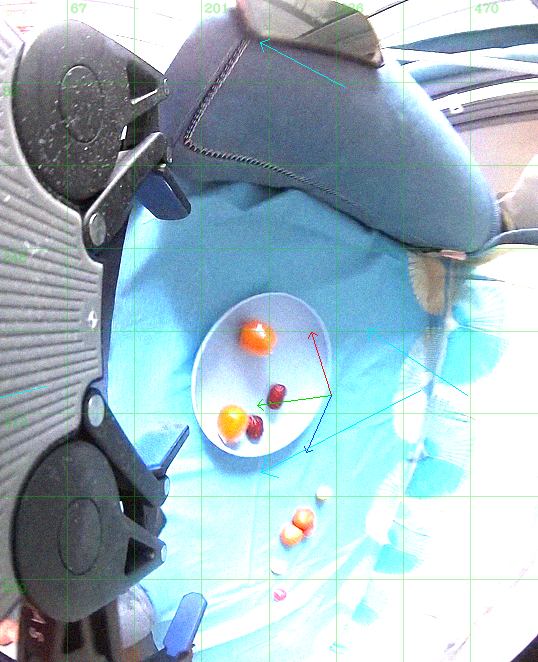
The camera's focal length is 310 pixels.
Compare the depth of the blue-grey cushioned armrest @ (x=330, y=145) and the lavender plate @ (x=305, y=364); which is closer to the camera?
the blue-grey cushioned armrest
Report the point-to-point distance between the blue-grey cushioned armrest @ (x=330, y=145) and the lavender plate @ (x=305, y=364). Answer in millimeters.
roughly 267mm
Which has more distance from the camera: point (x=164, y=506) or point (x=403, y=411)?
point (x=403, y=411)
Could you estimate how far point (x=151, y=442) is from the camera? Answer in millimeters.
roughly 112mm
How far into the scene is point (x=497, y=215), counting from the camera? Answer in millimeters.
roughly 500mm
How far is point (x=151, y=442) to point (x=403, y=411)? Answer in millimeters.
roughly 606mm
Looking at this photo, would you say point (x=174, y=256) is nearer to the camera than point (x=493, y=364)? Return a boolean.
true
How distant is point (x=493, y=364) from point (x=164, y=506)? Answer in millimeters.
roughly 644mm
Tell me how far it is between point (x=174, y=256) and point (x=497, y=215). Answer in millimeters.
roughly 664mm
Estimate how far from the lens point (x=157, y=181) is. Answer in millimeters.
roughly 95mm
